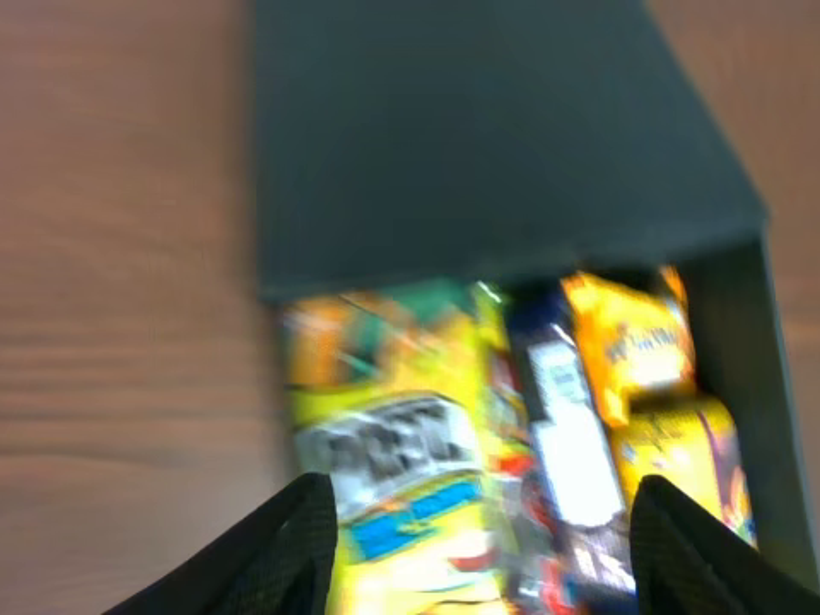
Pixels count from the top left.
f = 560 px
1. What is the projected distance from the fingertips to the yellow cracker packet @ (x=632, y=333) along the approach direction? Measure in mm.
144 mm
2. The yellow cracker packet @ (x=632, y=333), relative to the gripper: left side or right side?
Right
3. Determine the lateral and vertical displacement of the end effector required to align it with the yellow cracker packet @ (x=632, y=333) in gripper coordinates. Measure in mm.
Right 68 mm / down 45 mm
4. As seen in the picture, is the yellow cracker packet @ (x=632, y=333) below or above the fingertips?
Above
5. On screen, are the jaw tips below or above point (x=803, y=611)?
Above
